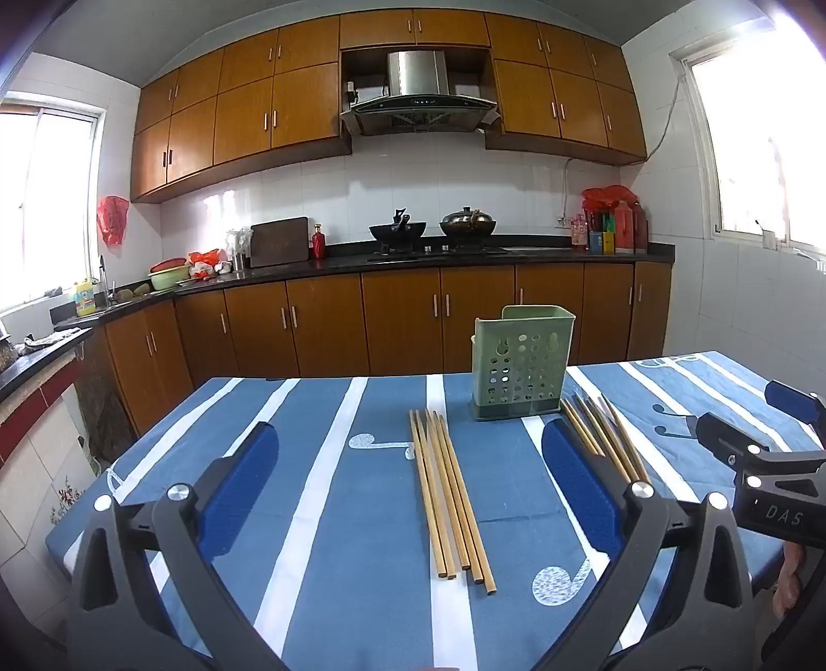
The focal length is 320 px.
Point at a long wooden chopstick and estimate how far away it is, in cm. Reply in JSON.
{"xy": [434, 422], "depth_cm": 41.6}
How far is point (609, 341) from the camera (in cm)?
161.9
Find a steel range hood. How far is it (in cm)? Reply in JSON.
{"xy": [419, 103], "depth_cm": 133.6}
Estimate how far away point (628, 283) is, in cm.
151.8
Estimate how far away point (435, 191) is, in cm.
188.6
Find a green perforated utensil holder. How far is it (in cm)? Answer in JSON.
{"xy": [520, 350], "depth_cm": 38.2}
